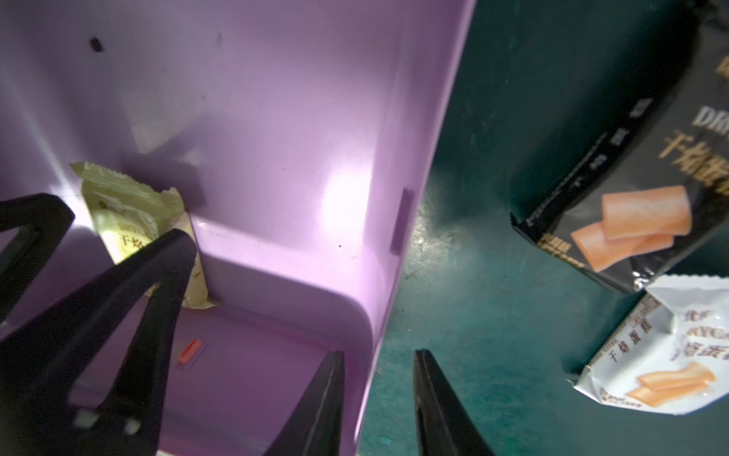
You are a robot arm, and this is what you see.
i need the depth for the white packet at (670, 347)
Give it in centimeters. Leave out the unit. 10.1
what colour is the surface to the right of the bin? dark teal green
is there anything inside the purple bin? Yes, there is
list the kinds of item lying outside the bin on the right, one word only packets
